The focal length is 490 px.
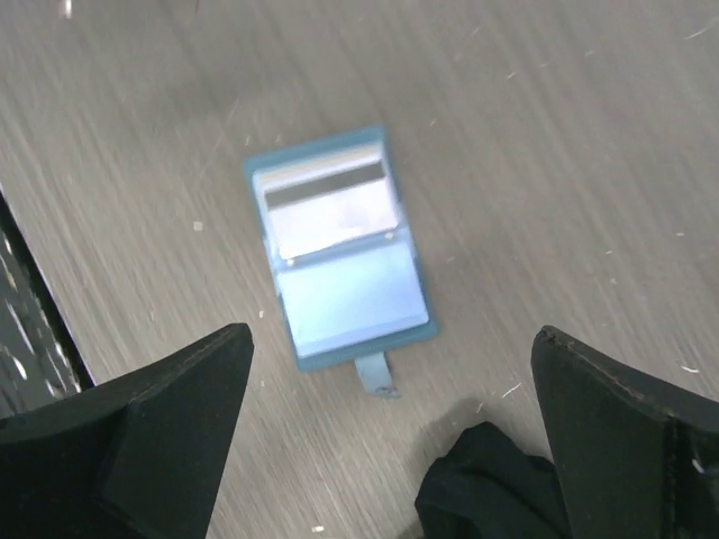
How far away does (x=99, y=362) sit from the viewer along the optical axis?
35.9 centimetres

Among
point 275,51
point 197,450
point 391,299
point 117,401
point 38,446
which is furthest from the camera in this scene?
point 275,51

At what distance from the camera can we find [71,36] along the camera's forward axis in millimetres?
374

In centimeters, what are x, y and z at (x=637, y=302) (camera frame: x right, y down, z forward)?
(20.8, 2.5, 34.6)

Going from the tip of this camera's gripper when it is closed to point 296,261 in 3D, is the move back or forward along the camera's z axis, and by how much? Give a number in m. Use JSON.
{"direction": "forward", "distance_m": 0.198}

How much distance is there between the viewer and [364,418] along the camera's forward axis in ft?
1.146

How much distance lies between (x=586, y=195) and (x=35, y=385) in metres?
0.422

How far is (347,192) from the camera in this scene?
34.5cm

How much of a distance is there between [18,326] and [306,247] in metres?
0.213

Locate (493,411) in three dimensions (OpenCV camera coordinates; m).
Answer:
(0.098, 0.104, 0.346)

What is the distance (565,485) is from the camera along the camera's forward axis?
11.6 centimetres

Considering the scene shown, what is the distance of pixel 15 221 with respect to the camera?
1.207 feet

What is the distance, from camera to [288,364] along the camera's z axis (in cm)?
35.4

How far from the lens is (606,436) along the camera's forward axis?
9.3cm

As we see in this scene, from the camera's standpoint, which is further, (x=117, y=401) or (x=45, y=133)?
(x=45, y=133)

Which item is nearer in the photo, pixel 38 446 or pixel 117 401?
pixel 38 446

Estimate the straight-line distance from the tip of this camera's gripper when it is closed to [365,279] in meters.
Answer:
0.196

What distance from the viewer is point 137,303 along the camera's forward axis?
0.360 metres

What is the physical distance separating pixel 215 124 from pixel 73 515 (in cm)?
33.3

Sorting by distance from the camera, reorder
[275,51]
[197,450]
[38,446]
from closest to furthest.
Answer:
[38,446] → [197,450] → [275,51]

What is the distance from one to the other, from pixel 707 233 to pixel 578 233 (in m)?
0.100

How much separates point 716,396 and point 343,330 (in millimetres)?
282

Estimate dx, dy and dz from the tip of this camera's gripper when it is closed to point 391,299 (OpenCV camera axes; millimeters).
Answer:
(14, 1, 194)

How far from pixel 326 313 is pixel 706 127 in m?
0.321

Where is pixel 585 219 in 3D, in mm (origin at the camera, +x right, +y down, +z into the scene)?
(170, -37, 351)

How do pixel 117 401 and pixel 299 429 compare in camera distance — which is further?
pixel 299 429

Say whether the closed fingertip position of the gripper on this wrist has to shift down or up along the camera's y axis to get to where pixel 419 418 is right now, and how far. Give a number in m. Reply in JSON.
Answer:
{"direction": "down", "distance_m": 0.088}
